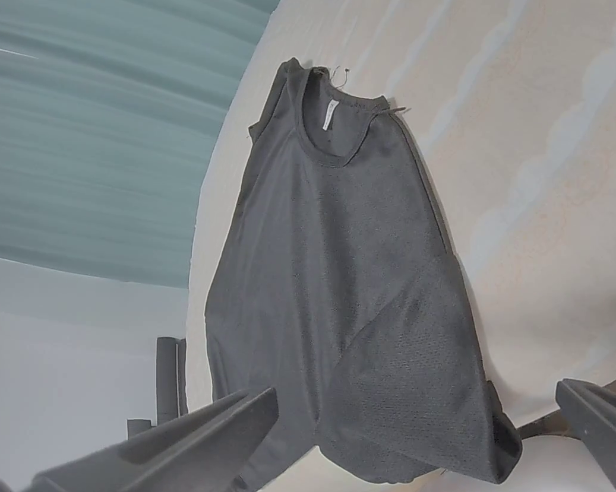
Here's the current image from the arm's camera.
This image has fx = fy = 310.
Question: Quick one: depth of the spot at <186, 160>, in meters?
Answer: ~1.90 m

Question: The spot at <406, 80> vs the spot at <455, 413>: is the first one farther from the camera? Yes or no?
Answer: Yes

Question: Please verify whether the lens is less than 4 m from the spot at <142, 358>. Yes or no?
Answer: Yes

